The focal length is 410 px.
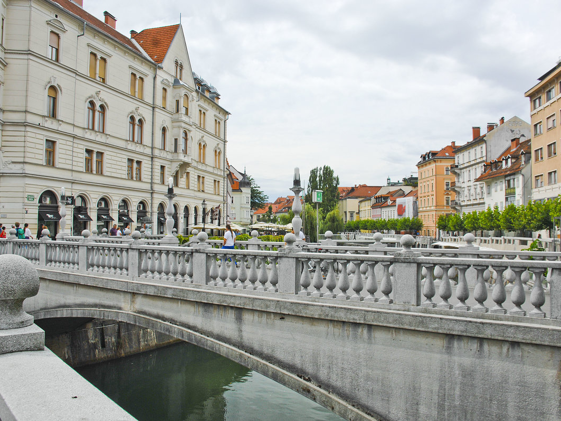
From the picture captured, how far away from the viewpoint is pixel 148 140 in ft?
126

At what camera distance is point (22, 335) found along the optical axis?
3.92 metres

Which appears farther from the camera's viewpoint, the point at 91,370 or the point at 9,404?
the point at 91,370

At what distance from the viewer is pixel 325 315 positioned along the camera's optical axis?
6666 mm

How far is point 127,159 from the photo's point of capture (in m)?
36.0

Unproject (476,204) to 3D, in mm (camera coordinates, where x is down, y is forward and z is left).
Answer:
(-922, 60169, -28708)

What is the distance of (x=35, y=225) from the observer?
26.3 metres

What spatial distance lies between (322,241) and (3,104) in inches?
875

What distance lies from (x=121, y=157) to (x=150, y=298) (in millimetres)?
28178

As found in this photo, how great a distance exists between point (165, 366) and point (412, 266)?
1274cm

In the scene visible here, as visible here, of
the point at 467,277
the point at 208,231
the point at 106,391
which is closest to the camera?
the point at 467,277

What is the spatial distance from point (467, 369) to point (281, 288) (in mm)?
3210

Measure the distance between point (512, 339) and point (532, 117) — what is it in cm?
4452

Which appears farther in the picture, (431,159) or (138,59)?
(431,159)

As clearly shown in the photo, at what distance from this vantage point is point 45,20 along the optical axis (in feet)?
89.7

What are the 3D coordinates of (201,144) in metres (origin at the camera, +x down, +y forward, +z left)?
(-7.60, 47.67, 9.12)

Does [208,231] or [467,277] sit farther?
[208,231]

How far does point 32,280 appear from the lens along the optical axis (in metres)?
3.99

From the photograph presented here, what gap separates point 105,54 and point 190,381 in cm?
2806

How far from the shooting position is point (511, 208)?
34.0 meters

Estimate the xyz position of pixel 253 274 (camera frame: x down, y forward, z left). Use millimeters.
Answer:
(1199, 7754, 515)

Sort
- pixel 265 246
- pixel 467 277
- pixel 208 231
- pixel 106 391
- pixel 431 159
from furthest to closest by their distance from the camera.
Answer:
pixel 431 159 > pixel 208 231 > pixel 265 246 > pixel 106 391 > pixel 467 277

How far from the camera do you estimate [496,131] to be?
192ft
